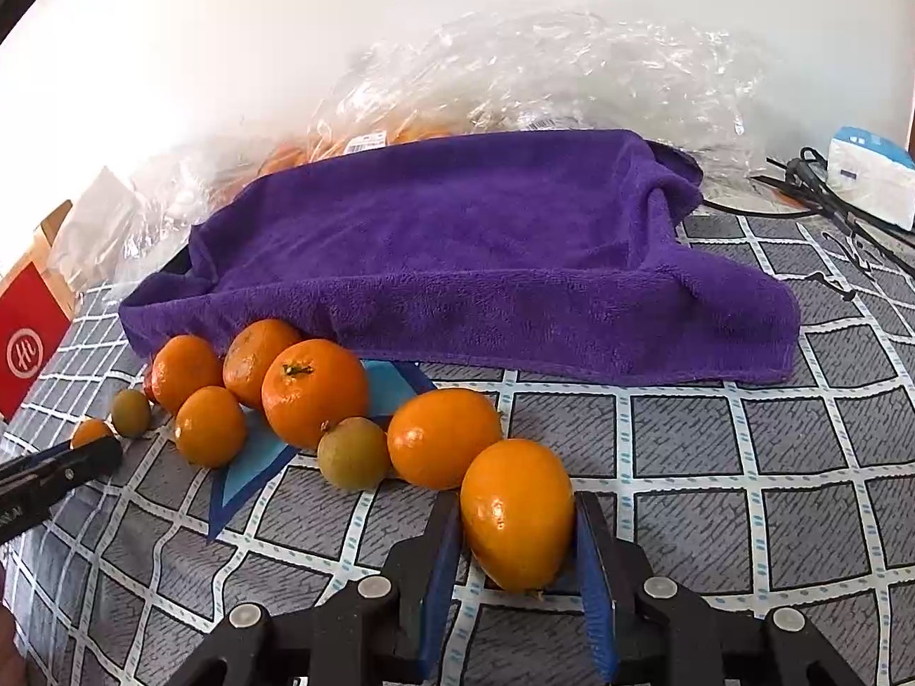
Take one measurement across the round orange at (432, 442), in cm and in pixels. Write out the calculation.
Real span ~ 3.5 cm
Opposite edges: (401, 478), (478, 392)
Apparent span = sqrt((478 - 401)**2 + (478 - 392)**2) = 115 px
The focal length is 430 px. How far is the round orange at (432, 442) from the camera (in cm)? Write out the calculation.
Depth = focal length * real span / apparent span = 430 * 3.5 / 115 = 13.1 cm
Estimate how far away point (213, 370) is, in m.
0.168
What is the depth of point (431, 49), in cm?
31.2
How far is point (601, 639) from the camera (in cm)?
7.1
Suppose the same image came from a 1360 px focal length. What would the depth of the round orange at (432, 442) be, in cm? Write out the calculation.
Depth = focal length * real span / apparent span = 1360 * 3.5 / 115 = 41.4 cm
